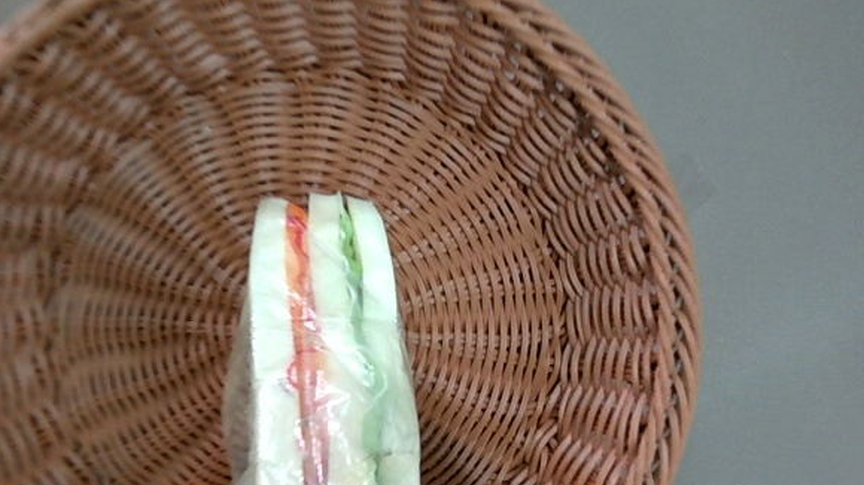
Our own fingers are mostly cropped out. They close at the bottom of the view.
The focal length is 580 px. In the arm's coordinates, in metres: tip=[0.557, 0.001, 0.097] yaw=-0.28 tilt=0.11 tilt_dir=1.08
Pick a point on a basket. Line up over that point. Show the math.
Basket: at (551, 220)
Where the gripper would land: (348, 473)
Gap right in the picture ≈ 0.081 m
Gap up in the picture ≈ 0.075 m
Picture right, in the arm's axes = (cos(yaw), sin(yaw)) = (cos(-0.28), sin(-0.28)) = (0.961, -0.276)
Picture up, in the arm's axes = (-sin(yaw), cos(yaw)) = (0.276, 0.961)
Move = gap right × picture right + gap up × picture up = 0.081 × (0.961, -0.276) + 0.075 × (0.276, 0.961) = (0.099, 0.050) m
Target = tip + move = (0.557, 0.001) + (0.099, 0.050) = (0.656, 0.051) m
Length of the move = √(0.099² + 0.050²) = 0.111 m
Lined up before moving (within 0.02 m)? 0.111 ≥ 0.02, so no
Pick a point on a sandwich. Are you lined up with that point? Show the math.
Sandwich: at (329, 430)
Where the gripper would land: (348, 473)
Gap right in the picture ≈ -0.006 m
Gap up in the picture ≈ 0.012 m
Picture right, in the arm's axes = (cos(yaw), sin(yaw)) = (cos(-0.28), sin(-0.28)) = (0.961, -0.276)
Picture up, in the arm's axes = (-sin(yaw), cos(yaw)) = (0.276, 0.961)
Move = gap right × picture right + gap up × picture up = -0.006 × (0.961, -0.276) + 0.012 × (0.276, 0.961) = (-0.002, 0.013) m
Target = tip + move = (0.557, 0.001) + (-0.002, 0.013) = (0.555, 0.014) m
Length of the move = √((-0.002)² + 0.013²) = 0.013 m
Lined up (within 0.02 m)? 0.013 < 0.02, so yes
